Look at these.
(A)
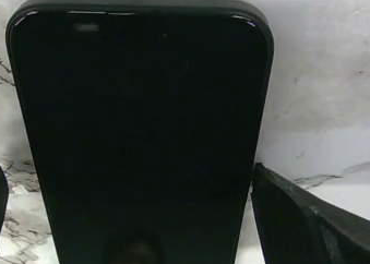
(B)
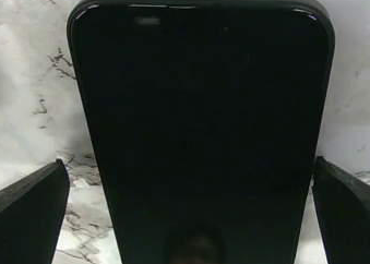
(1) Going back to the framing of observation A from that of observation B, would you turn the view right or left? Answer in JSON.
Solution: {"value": "right"}
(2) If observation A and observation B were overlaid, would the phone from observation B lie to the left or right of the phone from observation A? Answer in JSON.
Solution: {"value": "right"}
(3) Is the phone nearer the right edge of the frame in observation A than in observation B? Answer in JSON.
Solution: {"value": "no"}
